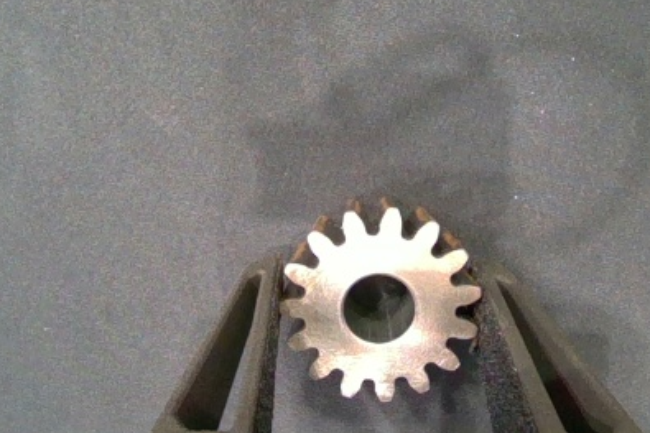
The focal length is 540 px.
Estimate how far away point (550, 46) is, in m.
0.119
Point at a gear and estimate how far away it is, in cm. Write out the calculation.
Position in the image: (382, 298)
Opposite edges: (373, 381), (389, 204)
Size in pixels = √((389 − 373)² + (381 − 204)²) = 178 px
True size ≈ 3.9 cm
Depth = focal length × true size ÷ size in pixels = 540 × 3.9 ÷ 178 = 11.8 cm
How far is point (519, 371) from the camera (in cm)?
8.9
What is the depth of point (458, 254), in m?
0.113
